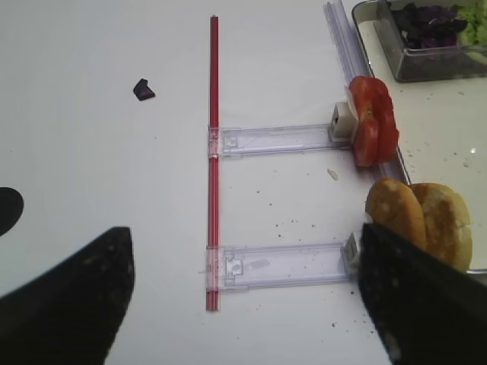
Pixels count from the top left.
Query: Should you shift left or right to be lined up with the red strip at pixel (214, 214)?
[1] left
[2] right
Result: 1
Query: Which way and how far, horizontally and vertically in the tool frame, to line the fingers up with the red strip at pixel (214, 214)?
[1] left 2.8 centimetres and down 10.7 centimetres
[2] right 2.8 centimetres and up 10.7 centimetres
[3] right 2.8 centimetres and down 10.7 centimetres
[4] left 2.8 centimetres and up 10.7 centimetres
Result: 1
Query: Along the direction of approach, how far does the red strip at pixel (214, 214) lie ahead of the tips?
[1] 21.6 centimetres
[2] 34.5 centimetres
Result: 1
